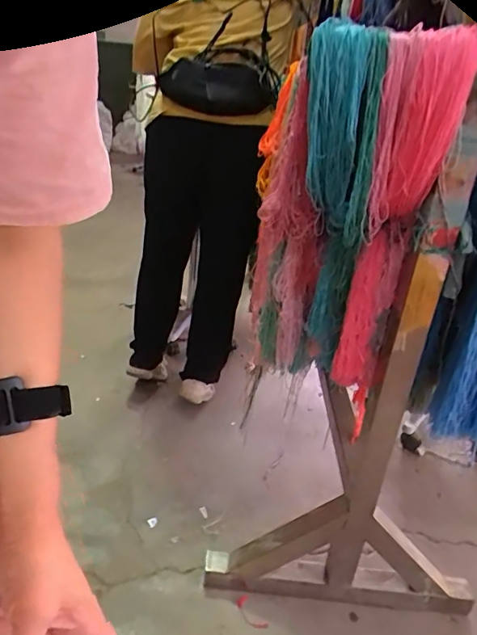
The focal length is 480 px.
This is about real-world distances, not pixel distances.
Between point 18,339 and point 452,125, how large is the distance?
543mm

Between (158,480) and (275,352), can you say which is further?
(158,480)

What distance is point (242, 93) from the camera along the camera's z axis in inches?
42.81

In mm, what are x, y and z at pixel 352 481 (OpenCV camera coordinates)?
(242, 348, 1010)

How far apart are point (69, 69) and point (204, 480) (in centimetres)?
121.7

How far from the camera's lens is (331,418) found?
44.51 inches

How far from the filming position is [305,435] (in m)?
1.57

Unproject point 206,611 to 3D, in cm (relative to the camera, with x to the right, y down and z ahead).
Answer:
(-6.6, 61.0, 98.7)

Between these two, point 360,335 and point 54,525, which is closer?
point 54,525

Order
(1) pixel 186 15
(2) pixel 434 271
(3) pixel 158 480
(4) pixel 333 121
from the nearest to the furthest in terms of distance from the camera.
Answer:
1. (4) pixel 333 121
2. (2) pixel 434 271
3. (1) pixel 186 15
4. (3) pixel 158 480

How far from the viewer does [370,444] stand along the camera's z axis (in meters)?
1.03

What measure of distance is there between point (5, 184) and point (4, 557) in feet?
0.73

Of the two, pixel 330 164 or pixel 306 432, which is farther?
pixel 306 432

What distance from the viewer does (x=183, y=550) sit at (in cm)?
110.5

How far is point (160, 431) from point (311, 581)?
2.092 feet

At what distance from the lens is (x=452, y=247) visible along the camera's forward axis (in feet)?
2.20

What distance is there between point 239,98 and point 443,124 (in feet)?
2.04

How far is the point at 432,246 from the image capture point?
68.2 cm

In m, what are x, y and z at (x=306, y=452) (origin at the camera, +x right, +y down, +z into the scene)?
(0.215, 0.429, 1.514)

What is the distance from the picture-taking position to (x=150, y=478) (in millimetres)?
1296

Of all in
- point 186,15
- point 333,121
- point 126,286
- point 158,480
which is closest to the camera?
point 333,121

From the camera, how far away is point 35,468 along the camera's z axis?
1.009ft

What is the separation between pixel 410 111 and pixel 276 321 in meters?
0.51
